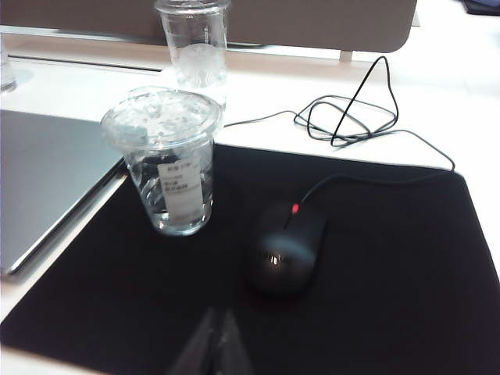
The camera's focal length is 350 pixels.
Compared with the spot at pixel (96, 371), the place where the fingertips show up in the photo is higher.
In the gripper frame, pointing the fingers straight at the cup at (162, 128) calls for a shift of 65 millimetres to the left and 22 millimetres down.
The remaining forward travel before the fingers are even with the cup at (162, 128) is 189 millimetres.
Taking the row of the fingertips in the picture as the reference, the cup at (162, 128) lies above it.
